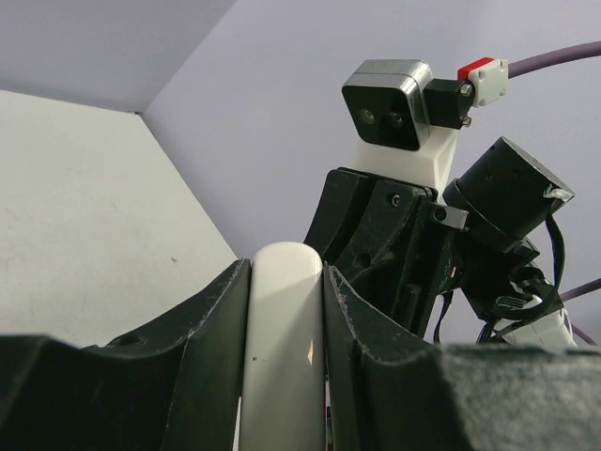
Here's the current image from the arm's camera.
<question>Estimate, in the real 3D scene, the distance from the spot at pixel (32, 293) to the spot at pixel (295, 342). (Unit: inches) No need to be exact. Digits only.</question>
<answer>18</answer>
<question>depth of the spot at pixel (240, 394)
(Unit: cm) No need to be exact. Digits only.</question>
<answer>12</answer>
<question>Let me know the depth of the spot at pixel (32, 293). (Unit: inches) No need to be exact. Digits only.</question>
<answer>18</answer>
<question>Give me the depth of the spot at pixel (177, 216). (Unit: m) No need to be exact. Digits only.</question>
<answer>0.76</answer>
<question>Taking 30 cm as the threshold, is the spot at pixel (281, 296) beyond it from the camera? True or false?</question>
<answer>False.</answer>
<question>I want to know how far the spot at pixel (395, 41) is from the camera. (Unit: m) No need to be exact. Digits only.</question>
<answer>0.70</answer>
